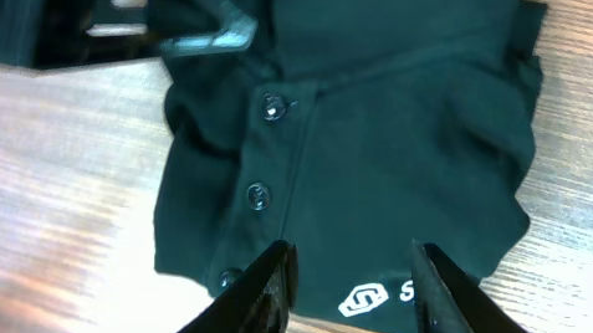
Operator: Please estimate how far the black garment @ (353, 149) lies ahead of the gripper tips along its pointing axis. Measure in m. Tell me briefly.
Robot: The approach-axis offset between the TCP and the black garment @ (353, 149) is 0.090 m.
